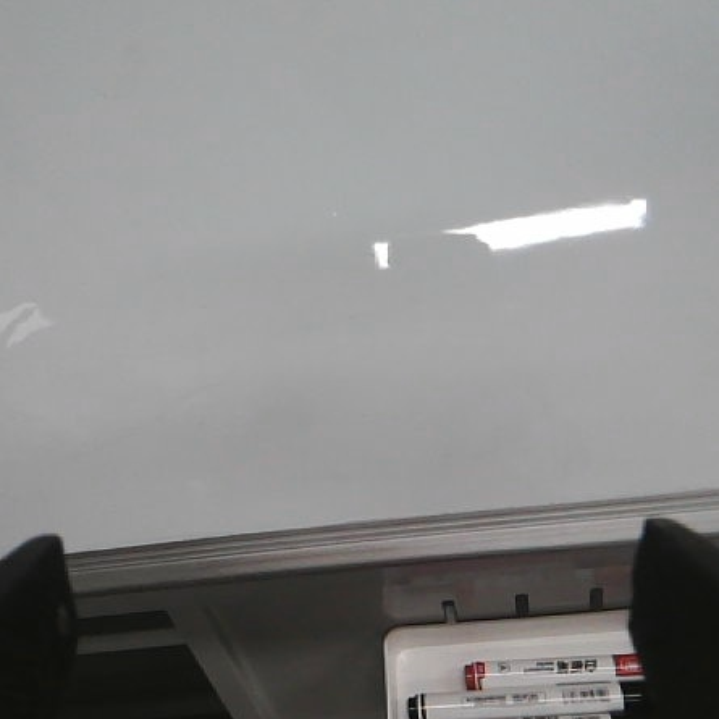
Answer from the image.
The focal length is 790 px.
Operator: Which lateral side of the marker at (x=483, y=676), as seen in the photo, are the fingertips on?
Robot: left
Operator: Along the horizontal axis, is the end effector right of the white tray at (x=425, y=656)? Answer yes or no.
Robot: No.
